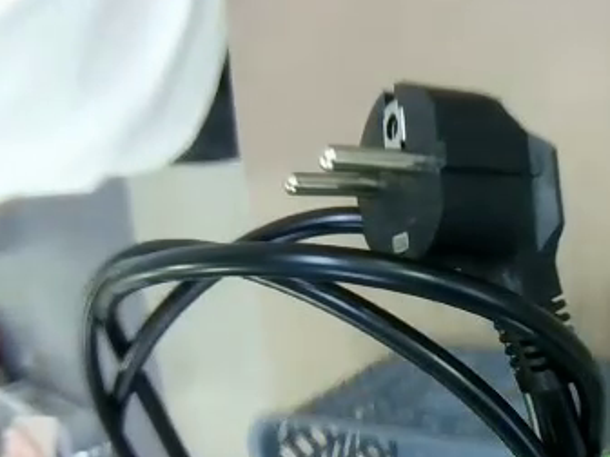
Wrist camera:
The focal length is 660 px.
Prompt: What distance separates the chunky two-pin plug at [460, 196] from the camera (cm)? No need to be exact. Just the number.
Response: 12

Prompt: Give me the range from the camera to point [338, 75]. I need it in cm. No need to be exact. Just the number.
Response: 37

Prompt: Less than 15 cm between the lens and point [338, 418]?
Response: Nope

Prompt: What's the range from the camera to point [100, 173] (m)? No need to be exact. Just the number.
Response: 0.45

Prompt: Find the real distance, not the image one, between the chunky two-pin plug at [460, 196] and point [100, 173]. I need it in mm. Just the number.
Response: 373

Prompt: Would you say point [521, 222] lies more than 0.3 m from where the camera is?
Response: Nope

